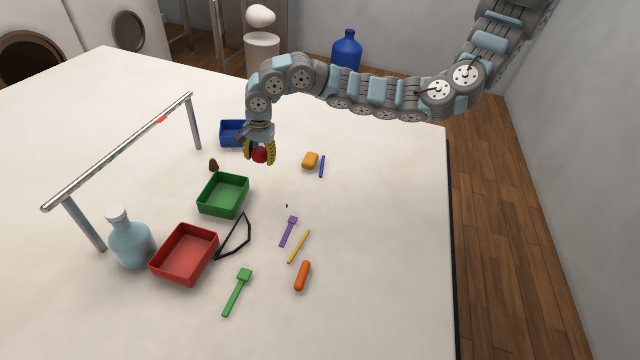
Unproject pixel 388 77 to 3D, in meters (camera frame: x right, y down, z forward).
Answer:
(0.187, -0.279, 0.812)

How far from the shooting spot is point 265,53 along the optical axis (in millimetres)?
2775

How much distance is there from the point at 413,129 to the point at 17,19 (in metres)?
2.309

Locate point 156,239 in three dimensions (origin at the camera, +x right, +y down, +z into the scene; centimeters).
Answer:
(-47.7, 17.4, 87.0)

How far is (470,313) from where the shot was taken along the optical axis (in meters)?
1.577

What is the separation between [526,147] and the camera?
2639 millimetres

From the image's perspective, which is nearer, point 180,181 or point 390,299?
point 390,299

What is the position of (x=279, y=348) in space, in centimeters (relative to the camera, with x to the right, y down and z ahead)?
(-9.5, 39.7, 70.3)

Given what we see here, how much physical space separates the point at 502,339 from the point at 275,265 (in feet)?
4.431

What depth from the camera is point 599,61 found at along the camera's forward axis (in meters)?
2.016

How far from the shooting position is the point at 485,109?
124.97 inches

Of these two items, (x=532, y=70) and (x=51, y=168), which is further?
(x=532, y=70)

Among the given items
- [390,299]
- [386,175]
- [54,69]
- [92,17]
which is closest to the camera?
[390,299]

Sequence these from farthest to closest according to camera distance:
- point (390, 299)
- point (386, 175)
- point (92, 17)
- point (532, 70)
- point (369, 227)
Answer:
point (532, 70), point (92, 17), point (386, 175), point (369, 227), point (390, 299)

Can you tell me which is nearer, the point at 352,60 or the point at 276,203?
the point at 276,203

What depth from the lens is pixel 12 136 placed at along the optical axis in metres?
1.106

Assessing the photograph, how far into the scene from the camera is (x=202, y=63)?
3239mm

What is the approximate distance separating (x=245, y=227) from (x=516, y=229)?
6.306 feet

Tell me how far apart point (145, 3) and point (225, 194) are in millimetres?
2441

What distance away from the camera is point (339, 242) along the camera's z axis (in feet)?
3.046

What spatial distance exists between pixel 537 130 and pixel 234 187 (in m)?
2.660

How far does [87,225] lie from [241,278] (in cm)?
40.4

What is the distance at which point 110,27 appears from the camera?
226.9 centimetres
